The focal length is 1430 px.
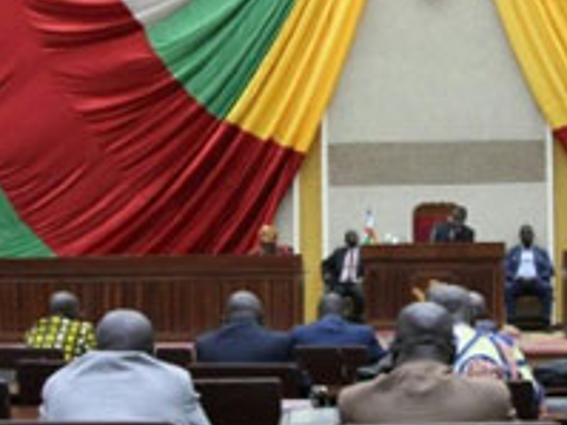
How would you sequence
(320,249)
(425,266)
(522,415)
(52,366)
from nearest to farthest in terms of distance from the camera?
(522,415)
(52,366)
(425,266)
(320,249)

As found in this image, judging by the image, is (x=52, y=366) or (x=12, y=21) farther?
(x=12, y=21)

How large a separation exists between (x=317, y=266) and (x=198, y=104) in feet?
6.19

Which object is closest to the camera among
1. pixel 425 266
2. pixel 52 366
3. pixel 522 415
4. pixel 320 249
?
pixel 522 415

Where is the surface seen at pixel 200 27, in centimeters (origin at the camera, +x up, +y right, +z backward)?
(156, -69, -1224)

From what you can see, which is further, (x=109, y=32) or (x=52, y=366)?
(x=109, y=32)

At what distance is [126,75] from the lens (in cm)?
1231

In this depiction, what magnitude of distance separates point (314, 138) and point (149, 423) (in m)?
9.81

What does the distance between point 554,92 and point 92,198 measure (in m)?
4.08

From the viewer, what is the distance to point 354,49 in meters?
12.9

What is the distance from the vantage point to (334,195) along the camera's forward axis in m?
12.9

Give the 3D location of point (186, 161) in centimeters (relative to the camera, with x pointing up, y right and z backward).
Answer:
(43, -81, -1227)

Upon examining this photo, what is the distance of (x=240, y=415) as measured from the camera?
445cm

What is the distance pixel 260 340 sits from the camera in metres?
6.17

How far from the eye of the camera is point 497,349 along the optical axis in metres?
4.80

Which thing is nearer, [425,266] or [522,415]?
[522,415]

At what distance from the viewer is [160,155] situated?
12266 millimetres

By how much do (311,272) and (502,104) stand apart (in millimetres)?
2295

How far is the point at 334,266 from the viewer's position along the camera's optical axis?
11.4 metres

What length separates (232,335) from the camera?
6210mm

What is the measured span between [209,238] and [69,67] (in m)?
1.86

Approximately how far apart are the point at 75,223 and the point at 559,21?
14.7 feet

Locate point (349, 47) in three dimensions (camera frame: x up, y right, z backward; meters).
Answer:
(1.47, 0.59, -12.76)
